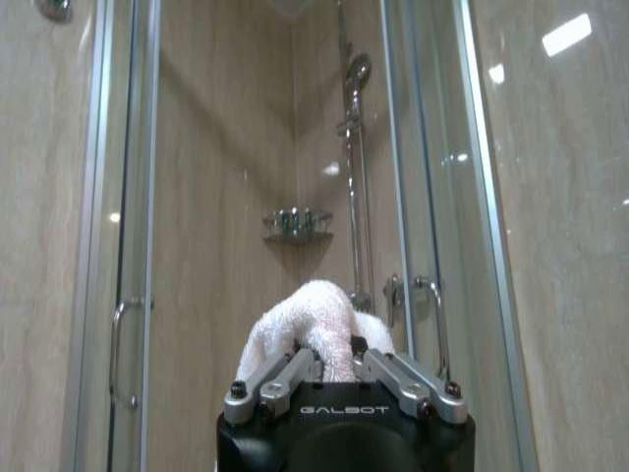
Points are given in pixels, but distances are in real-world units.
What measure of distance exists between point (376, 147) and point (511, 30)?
512mm

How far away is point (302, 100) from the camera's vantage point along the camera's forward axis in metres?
1.61

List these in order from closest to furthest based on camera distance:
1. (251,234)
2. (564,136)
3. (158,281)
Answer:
(564,136)
(158,281)
(251,234)

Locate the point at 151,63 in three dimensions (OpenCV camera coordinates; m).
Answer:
(-0.380, -0.303, 0.721)

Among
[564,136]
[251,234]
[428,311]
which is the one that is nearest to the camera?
[428,311]

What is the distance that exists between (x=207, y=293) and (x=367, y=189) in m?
0.68

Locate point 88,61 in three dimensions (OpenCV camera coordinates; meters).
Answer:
(-0.751, -0.439, 1.033)

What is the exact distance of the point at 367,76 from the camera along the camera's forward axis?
51.72 inches

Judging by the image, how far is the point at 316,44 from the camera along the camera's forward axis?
1548 millimetres

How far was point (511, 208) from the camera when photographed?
84.9 centimetres

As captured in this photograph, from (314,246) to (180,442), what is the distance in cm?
77.8

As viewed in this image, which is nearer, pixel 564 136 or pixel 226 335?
pixel 564 136

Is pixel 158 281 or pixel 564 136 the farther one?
pixel 158 281

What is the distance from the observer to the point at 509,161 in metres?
0.86

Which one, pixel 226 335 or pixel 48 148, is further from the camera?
pixel 226 335

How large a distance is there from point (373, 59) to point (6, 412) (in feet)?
4.68

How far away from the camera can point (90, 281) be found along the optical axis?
92.1 cm

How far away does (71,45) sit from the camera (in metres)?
1.01

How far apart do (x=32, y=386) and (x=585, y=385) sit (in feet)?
4.53

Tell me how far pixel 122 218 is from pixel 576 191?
3.419ft

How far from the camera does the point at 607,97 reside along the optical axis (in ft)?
2.36

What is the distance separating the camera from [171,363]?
3.525ft

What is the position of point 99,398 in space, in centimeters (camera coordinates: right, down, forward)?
(-61.5, 33.0, 88.8)
